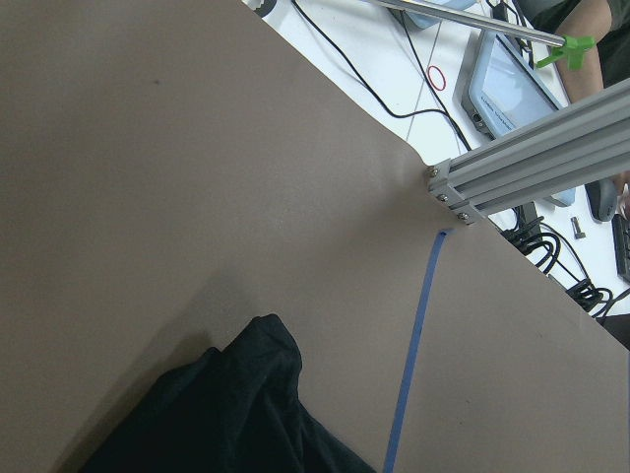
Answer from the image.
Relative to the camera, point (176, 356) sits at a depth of 27 centimeters.
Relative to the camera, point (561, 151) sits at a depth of 36 centimeters.
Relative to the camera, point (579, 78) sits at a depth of 98 centimeters.
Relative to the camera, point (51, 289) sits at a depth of 24 centimeters.
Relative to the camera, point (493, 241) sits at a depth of 49 centimeters.
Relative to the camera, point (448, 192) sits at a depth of 44 centimeters.
